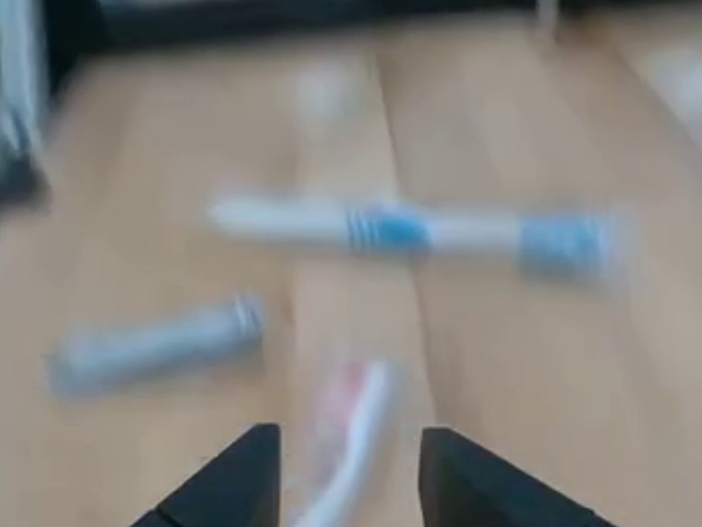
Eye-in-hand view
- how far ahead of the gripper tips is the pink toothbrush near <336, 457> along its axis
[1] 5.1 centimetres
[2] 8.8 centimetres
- [2] 8.8 centimetres
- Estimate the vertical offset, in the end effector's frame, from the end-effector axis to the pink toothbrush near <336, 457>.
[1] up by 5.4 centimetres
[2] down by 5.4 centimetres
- [2] down by 5.4 centimetres
